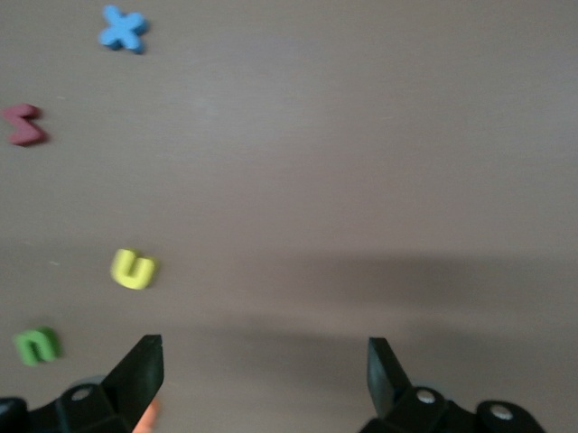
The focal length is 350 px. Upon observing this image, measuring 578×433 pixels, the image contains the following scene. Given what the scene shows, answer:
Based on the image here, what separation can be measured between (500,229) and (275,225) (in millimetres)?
141

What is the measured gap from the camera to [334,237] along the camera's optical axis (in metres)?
0.226

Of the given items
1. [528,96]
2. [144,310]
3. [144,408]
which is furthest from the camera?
[144,310]

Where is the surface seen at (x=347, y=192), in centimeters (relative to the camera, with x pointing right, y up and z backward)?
(3.6, 1.6, -22.3)

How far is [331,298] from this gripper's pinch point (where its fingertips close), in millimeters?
76

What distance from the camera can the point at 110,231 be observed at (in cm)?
24.1

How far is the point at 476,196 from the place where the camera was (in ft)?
0.708

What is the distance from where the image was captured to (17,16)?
23.5 cm

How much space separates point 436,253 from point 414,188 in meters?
0.044

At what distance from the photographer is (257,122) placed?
225 mm

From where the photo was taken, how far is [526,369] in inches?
8.72

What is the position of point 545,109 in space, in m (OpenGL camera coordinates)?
(0.153, 0.065, -0.208)

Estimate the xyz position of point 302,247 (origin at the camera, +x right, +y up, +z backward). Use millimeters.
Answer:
(8, -19, -229)

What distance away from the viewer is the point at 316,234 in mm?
227

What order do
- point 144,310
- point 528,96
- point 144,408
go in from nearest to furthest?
point 144,408, point 528,96, point 144,310

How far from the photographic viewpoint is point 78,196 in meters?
0.241

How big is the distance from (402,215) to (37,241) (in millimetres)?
253

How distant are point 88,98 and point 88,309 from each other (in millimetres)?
147

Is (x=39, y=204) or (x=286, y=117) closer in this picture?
(x=286, y=117)

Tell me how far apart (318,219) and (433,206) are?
0.073m

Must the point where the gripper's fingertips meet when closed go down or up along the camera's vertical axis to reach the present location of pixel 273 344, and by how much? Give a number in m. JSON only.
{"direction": "down", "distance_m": 0.026}

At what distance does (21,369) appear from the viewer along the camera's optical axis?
257 mm

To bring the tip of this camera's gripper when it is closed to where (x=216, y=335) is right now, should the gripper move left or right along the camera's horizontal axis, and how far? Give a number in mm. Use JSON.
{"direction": "left", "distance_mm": 41}

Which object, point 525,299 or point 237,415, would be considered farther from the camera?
point 237,415

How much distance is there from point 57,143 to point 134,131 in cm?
5.7

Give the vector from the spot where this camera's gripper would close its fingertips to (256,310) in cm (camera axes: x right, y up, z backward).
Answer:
(-1.2, -0.3, -7.2)

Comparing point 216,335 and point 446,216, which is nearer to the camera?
point 446,216
